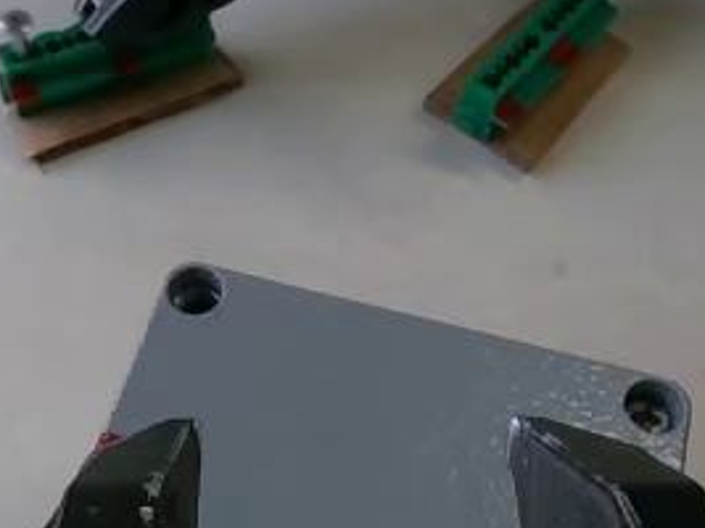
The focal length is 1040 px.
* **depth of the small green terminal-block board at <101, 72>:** 0.227m.
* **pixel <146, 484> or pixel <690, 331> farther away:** Pixel <690, 331>.
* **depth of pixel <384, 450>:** 0.130m.
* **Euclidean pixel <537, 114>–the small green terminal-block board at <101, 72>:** 0.095m.
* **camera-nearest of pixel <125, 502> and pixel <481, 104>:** Pixel <125, 502>.
